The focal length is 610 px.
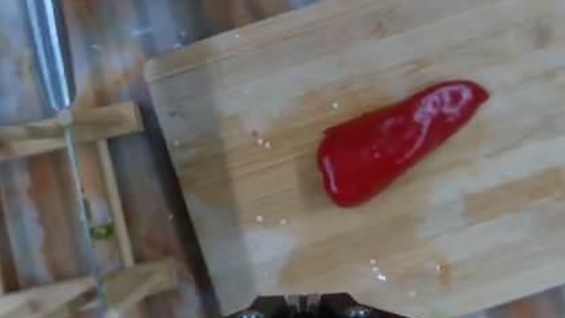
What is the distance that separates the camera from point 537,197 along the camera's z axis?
416 mm

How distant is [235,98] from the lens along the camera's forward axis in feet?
1.406

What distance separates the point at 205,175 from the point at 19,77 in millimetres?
156

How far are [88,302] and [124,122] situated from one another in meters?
0.125

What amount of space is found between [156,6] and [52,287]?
213 mm

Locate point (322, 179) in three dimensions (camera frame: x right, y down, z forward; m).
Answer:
(0.027, 0.014, 0.410)

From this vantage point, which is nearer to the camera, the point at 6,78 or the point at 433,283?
the point at 433,283

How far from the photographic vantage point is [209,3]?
1.460 feet

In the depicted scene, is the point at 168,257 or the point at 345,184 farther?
the point at 168,257

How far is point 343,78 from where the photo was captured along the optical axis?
1.386ft

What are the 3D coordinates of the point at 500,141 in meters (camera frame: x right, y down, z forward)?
(0.149, -0.012, 0.416)

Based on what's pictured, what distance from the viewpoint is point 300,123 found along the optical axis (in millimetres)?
425

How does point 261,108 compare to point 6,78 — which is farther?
point 6,78

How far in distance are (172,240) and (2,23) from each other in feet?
0.658

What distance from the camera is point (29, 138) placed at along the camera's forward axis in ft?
1.300

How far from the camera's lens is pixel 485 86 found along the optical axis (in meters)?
0.415

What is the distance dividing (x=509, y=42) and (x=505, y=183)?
3.78 inches

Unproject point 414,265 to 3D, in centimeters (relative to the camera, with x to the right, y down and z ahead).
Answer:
(9.1, 7.3, 42.3)

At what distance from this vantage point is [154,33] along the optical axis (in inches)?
17.65

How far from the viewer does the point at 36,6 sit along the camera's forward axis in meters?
0.360

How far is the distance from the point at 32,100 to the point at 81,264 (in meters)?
0.124
